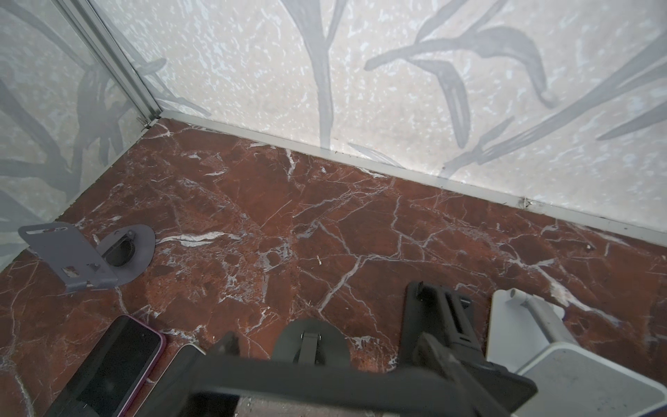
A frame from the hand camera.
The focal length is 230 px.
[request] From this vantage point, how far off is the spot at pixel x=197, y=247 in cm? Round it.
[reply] That's 32 cm.
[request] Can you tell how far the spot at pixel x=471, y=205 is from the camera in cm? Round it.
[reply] Roughly 33 cm from the viewpoint.
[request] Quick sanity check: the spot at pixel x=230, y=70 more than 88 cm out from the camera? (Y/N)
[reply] N
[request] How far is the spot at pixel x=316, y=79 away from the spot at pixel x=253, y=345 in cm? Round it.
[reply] roughly 33 cm
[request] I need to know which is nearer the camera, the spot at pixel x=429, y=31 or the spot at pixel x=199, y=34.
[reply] The spot at pixel x=429, y=31, I think.
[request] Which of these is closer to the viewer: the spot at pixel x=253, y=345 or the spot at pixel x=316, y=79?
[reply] It looks like the spot at pixel x=253, y=345 is nearer.
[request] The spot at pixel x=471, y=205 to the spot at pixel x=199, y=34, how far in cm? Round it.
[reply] It comes to 46 cm.
